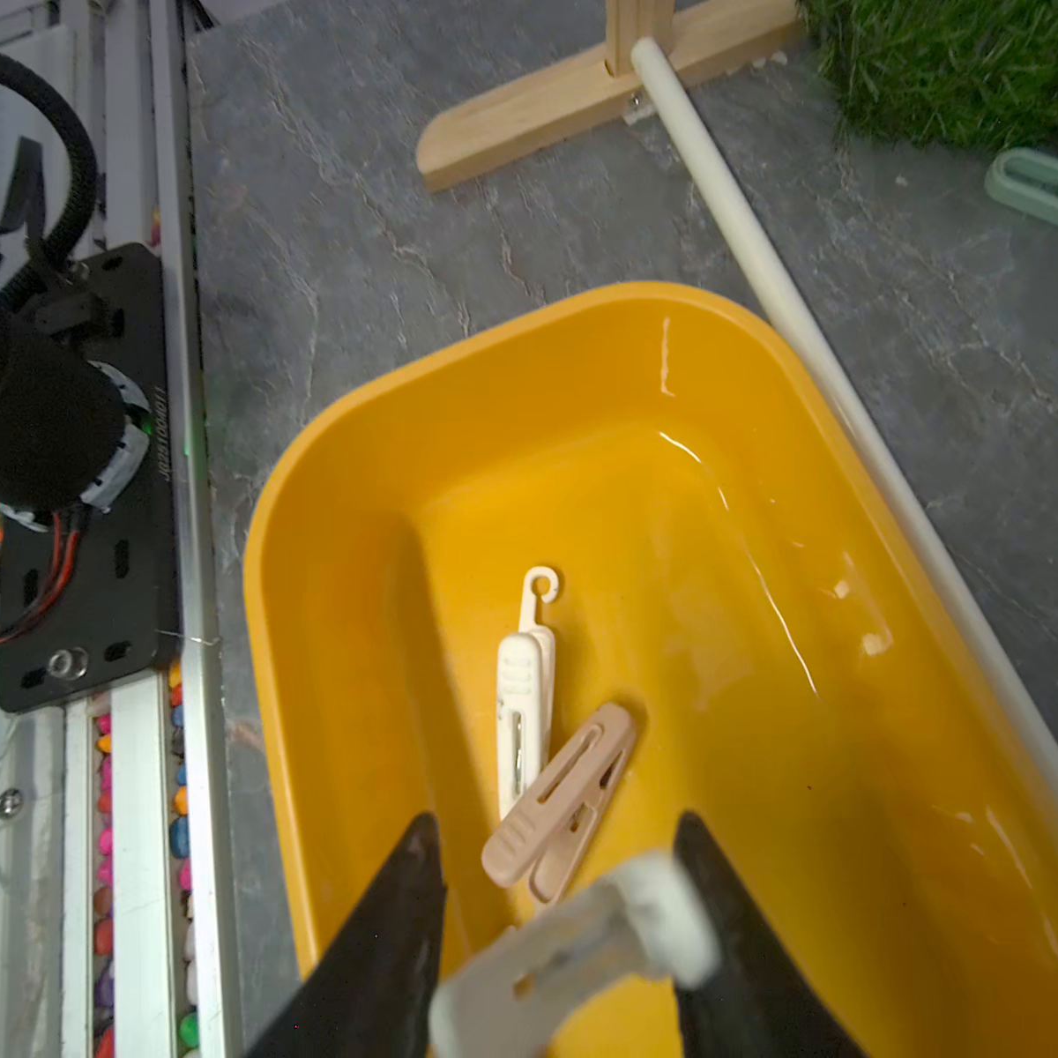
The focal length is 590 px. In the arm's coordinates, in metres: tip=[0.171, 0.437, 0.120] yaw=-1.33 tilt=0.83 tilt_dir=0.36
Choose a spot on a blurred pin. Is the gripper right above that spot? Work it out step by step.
Blurred pin: at (578, 954)
Going straight down, the gripper lands at: (592, 804)
Offset right in the picture: about 0.004 m
Offset up in the picture: about -0.011 m
Picture right, in the arm's axes = (cos(yaw), sin(yaw)) = (cos(-1.33), sin(-1.33)) = (0.238, -0.971)
Picture up, in the arm's axes = (-sin(yaw), cos(yaw)) = (0.971, 0.238)
Move = offset right * picture right + offset up * picture up = 0.004 * (0.238, -0.971) + (-0.011) * (0.971, 0.238) = (-0.010, -0.007) m
Goal = tip + move = (0.171, 0.437) + (-0.010, -0.007) = (0.161, 0.430) m
Distance to move = sqrt((-0.010)^2 + (-0.007)^2) = 0.012 m
Lined up (within 0.02 m)? 0.012 < 0.02, so yes
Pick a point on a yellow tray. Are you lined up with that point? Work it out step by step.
Yellow tray: at (341, 511)
Going straight down, the gripper lands at: (592, 804)
Offset right in the picture: about -0.079 m
Offset up in the picture: about 0.082 m
Picture right, in the arm's axes = (cos(yaw), sin(yaw)) = (cos(-1.33), sin(-1.33)) = (0.238, -0.971)
Picture up, in the arm's axes = (-sin(yaw), cos(yaw)) = (0.971, 0.238)
Move = offset right * picture right + offset up * picture up = -0.079 * (0.238, -0.971) + 0.082 * (0.971, 0.238) = (0.061, 0.096) m
Goal = tip + move = (0.171, 0.437) + (0.061, 0.096) = (0.232, 0.533) m
Distance to move = sqrt(0.061^2 + 0.096^2) = 0.114 m
Lined up (within 0.02 m)? 0.114 >= 0.02, so no
